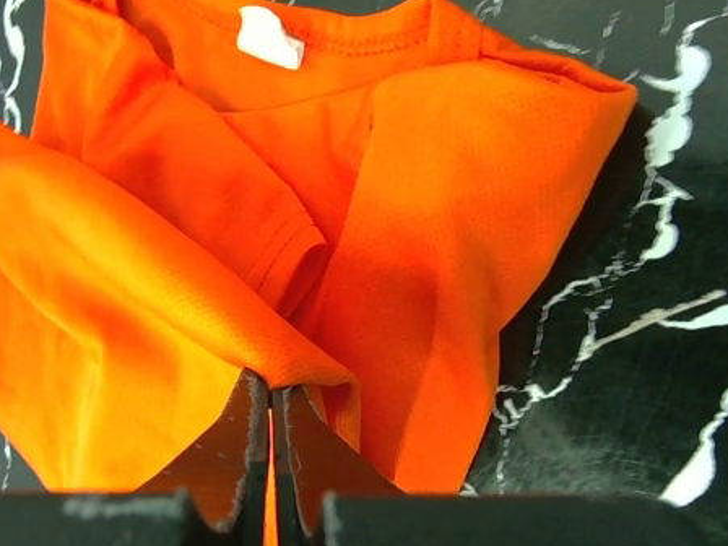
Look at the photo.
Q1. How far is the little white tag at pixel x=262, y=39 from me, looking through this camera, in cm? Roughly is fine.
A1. around 22 cm

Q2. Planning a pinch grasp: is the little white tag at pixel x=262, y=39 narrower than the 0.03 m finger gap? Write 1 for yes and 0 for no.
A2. 1

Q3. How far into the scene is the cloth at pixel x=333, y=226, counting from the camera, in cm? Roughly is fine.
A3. around 21 cm

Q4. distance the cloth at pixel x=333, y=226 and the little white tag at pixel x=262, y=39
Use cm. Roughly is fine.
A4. around 7 cm

